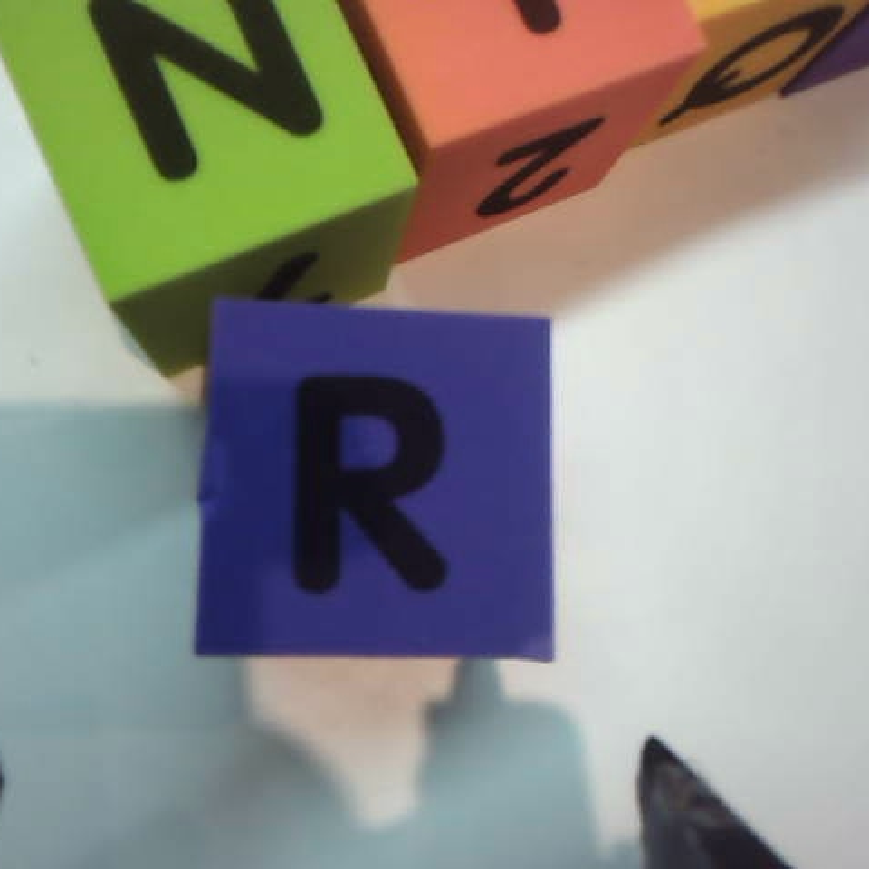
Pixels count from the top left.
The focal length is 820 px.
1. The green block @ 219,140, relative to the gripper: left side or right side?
left
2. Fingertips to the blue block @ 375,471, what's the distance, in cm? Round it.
4
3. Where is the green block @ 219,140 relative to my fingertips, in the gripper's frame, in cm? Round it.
left 2; up 6; forward 6
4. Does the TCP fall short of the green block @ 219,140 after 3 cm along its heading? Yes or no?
Yes
